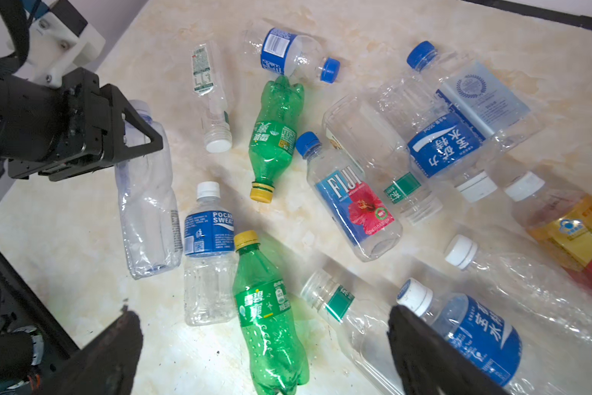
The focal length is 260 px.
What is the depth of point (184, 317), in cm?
32.0
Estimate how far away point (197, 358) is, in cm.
32.6
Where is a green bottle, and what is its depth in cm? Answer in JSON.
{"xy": [278, 360], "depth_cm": 25.6}
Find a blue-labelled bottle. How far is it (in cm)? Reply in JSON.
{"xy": [369, 226], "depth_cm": 28.4}
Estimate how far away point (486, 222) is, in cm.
29.9
